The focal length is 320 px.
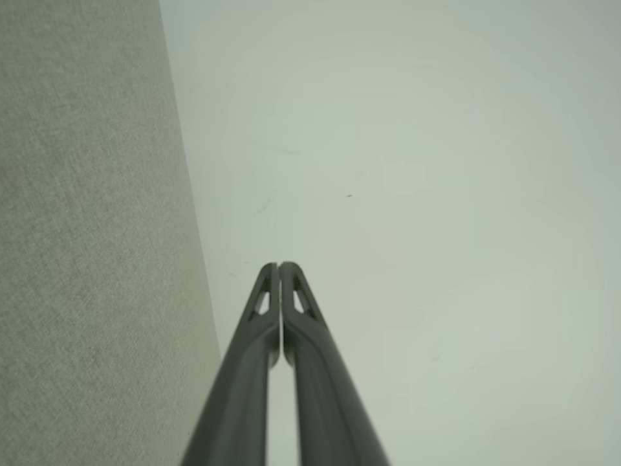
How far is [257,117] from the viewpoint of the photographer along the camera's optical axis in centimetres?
50.4

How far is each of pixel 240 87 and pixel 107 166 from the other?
1.147 feet

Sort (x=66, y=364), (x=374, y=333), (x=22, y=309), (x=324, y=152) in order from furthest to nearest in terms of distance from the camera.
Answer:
(x=374, y=333) → (x=324, y=152) → (x=66, y=364) → (x=22, y=309)

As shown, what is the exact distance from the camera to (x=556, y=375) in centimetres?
81.1

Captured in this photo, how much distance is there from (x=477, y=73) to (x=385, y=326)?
1.701 ft

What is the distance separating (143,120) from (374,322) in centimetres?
63.6

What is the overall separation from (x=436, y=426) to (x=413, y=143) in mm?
783

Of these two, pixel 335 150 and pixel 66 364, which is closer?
pixel 66 364

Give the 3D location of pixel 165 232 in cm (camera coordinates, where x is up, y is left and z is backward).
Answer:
(0.0, 13.2, -27.6)

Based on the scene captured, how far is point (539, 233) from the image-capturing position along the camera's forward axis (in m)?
0.639

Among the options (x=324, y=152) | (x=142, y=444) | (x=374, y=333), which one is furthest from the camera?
(x=374, y=333)

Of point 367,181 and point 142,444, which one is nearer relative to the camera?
point 142,444

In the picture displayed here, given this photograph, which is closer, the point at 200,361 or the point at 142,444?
the point at 142,444

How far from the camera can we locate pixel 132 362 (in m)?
0.215

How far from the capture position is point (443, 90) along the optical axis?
1.691 ft

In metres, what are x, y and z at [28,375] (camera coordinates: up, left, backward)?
(-0.066, 0.128, -0.128)

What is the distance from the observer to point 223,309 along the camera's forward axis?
689 mm

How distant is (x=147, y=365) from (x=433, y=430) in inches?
36.44

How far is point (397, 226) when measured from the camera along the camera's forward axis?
623 millimetres

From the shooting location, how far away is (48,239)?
0.138 meters

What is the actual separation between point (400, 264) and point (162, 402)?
510 mm

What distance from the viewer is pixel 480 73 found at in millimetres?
508

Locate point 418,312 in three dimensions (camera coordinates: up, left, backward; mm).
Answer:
(-171, -229, -722)
